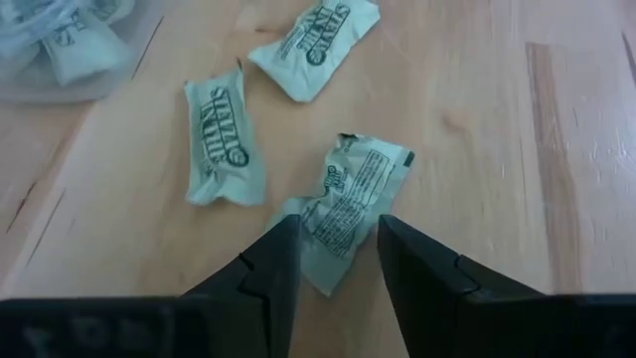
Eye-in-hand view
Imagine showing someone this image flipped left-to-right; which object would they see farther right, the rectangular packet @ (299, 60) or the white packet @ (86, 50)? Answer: the white packet
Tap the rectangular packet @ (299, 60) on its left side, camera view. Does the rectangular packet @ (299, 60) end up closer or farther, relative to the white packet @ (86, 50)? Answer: farther
